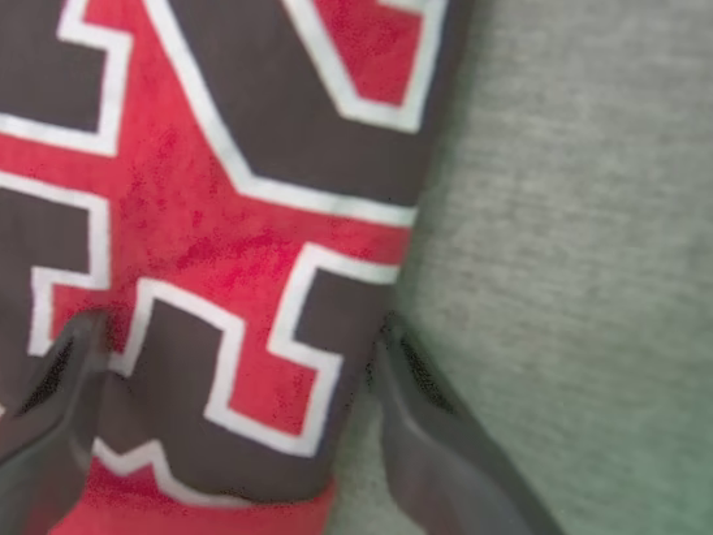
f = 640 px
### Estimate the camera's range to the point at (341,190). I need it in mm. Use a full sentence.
Relative to the camera, the point at (341,190) sits at a depth of 91 mm.

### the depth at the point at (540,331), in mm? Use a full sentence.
The range from the camera to the point at (540,331) is 95 mm.

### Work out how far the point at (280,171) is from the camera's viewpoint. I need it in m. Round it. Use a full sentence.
The point at (280,171) has a depth from the camera of 0.09 m.

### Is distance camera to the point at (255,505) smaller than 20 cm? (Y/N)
Y

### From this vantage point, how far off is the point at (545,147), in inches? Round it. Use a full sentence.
In this image, the depth of the point at (545,147) is roughly 4 in.

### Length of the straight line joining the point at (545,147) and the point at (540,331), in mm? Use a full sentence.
The actual distance between the point at (545,147) and the point at (540,331) is close to 25 mm.

